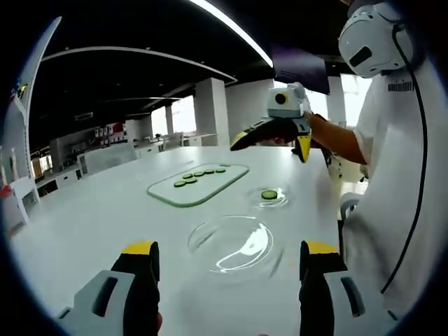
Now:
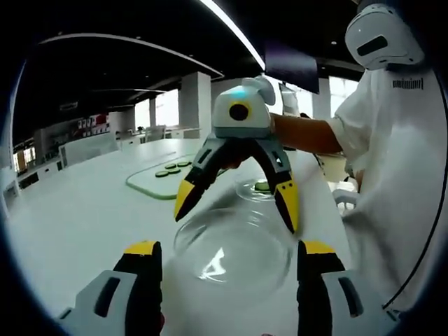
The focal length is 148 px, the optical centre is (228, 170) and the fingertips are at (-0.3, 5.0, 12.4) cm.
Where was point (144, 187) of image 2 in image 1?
[164, 196]
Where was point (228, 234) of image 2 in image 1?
[234, 238]
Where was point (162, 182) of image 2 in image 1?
[180, 191]
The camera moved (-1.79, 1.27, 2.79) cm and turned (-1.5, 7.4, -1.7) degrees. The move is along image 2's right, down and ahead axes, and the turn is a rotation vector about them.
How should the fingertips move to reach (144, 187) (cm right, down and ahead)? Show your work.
Match in image 1: (164, 196)
Lens distortion: too large to triangulate
Depth by eye ≈ 26.4 cm
Right of the camera ≈ -17.0 cm
Down from the camera ≈ 3.3 cm
From the fingertips = (right, down, depth) - fingertips = (-17.0, 3.3, 26.4) - (-0.3, 5.0, 12.4) = (-16.7, -1.7, 14.0) cm
Would closing now pinch that exact spot? no
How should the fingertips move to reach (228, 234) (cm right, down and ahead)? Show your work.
Match in image 1: (234, 238)
Lens distortion: small
Without the rotation = (234, 238) rotated by (1.5, -7.4, 1.7) degrees = (213, 233)
Parallax in x = 213 - 228 = -15 px
Pixels from centre = 213 - 228 = -15 px
Depth = (focal length · move right - pixels from centre · move ahead) / parallax = (148 · (-1.79) - (-15) · 2.79) / (-15) = (-264.92 - (-41.85)) / (-15) = -223.07 / (-15) = 14.9 cm
Right of the camera ≈ 0.0 cm
Down from the camera ≈ 6.9 cm
From the fingertips = (right, down, depth) - fingertips = (0.0, 6.9, 14.9) - (-0.3, 5.0, 12.4) = (0.3, 1.9, 2.5) cm
Would closing now pinch that exact spot? no
